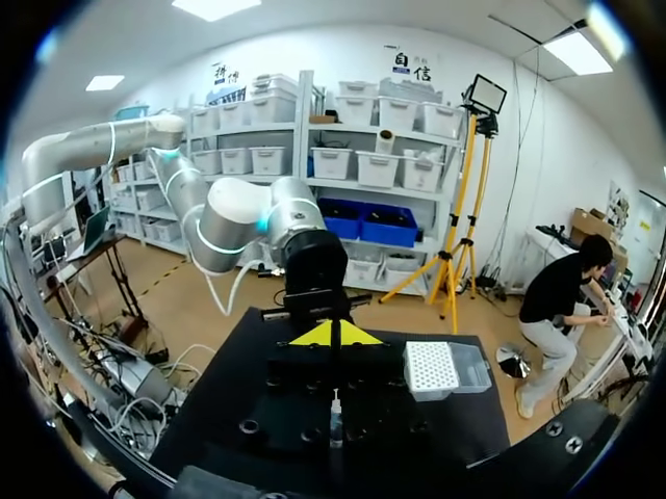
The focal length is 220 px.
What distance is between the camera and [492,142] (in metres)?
1.57

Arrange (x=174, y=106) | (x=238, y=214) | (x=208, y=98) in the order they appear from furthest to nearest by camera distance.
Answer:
(x=208, y=98) > (x=174, y=106) > (x=238, y=214)

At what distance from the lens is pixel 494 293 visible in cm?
191.8

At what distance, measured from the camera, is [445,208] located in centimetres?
188.1

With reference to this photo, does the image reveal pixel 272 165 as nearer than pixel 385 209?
Yes

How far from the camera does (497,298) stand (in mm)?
1859

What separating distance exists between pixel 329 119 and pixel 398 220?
3.323 ft

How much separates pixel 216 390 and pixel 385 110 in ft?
5.49

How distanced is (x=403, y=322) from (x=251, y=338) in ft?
4.59

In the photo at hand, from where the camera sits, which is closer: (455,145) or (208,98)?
(455,145)

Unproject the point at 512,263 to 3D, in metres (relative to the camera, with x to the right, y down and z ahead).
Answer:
(2.087, 0.247, 1.998)

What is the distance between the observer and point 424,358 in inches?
15.38

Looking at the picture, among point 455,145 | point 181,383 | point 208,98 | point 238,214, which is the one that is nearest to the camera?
point 238,214

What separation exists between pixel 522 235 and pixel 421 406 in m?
2.50

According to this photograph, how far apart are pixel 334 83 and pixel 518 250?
105.21 inches

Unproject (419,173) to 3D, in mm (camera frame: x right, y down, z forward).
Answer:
(567, -480, 1385)

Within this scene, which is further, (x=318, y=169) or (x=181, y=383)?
(x=318, y=169)

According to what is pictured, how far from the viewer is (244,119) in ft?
4.92

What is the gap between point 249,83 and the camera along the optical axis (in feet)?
5.75

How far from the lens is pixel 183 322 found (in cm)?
133.5

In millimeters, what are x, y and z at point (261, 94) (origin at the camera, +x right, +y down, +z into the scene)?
(-586, -1154, 1345)

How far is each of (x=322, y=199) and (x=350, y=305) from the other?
1.92 m

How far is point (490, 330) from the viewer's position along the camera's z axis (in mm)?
1475
